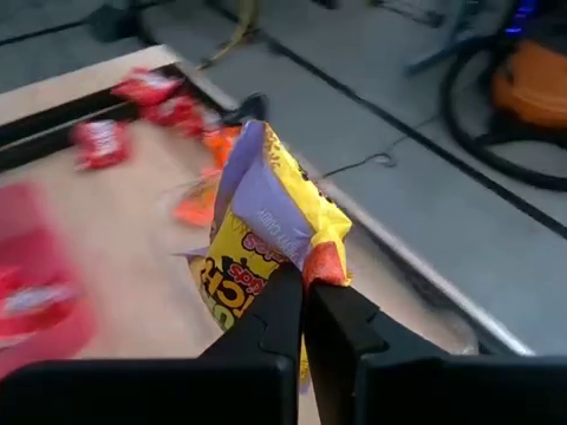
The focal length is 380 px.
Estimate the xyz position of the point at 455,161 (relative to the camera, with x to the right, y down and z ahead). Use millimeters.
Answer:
(830, -250, 1883)

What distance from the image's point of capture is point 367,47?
253.8 cm

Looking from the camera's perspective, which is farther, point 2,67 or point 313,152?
point 2,67

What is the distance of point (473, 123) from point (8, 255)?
2151mm

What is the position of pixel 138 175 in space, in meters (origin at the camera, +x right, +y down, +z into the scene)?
(-0.193, -0.050, 0.501)

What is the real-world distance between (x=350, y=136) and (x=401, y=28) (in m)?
1.32

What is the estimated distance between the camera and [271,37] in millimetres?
2552

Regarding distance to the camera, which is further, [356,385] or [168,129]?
[168,129]

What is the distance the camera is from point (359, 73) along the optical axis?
2328 millimetres

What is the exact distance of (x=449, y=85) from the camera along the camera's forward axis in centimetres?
215.7

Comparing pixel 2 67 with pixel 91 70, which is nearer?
pixel 91 70

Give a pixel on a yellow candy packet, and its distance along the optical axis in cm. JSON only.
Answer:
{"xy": [267, 241], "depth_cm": 10.7}

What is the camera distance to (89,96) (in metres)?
0.57

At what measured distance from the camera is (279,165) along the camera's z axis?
0.344ft

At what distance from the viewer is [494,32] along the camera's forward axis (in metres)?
2.27

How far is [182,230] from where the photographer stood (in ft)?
1.48

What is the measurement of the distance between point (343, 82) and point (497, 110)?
846mm

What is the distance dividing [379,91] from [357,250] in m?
1.98
